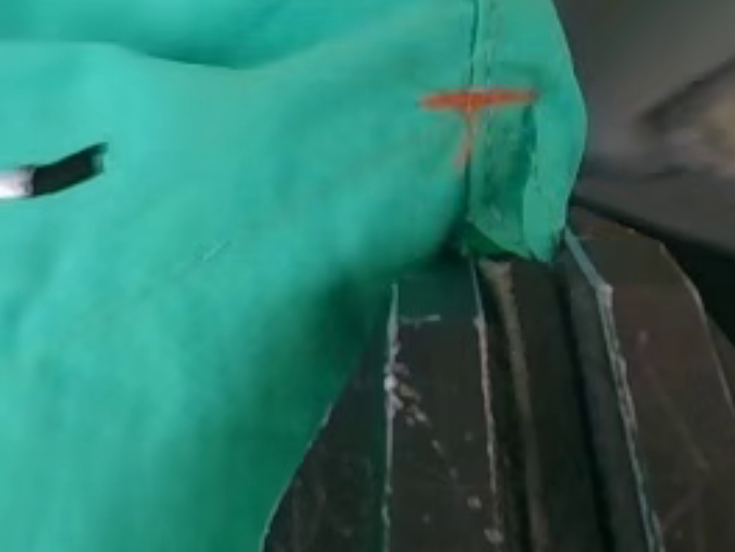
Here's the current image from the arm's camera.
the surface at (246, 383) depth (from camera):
0.097 meters
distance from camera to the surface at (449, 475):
0.064 meters
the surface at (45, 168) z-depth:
0.116 meters
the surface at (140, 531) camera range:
0.099 meters
